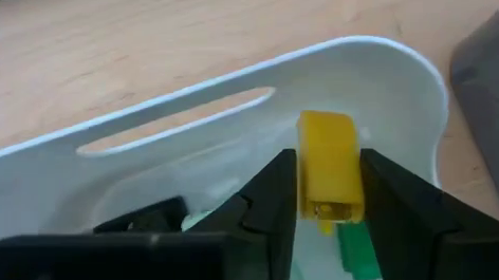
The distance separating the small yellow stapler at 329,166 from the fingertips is 0.010 m.
